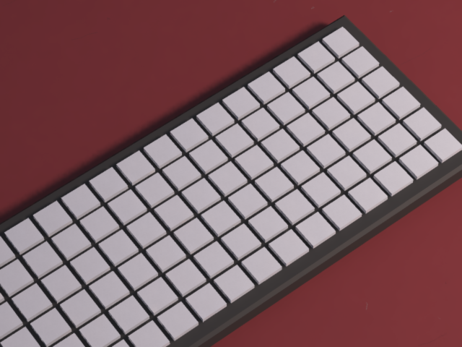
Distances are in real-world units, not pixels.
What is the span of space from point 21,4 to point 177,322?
25.8cm

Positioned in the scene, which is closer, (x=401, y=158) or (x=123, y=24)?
(x=401, y=158)

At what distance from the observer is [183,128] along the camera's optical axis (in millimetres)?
859

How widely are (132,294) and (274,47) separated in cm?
19.9

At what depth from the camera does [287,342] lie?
0.802 m

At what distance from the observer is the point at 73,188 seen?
0.841 m

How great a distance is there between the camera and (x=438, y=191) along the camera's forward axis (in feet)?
2.784

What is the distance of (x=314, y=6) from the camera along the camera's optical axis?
93.0cm

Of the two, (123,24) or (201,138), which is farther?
(123,24)

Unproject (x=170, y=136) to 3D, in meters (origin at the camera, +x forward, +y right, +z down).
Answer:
(0.860, -0.036, -0.022)

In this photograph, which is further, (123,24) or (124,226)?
(123,24)

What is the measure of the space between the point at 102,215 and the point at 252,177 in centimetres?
8.8

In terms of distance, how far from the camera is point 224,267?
2.651 feet

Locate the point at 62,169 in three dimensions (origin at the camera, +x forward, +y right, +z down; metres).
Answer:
(0.864, -0.099, -0.002)

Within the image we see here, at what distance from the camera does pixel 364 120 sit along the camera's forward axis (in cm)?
86.1

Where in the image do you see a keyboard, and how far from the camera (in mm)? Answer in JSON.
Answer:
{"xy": [227, 203], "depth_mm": 834}

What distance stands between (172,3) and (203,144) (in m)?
0.123

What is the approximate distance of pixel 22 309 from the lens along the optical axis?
0.795 m
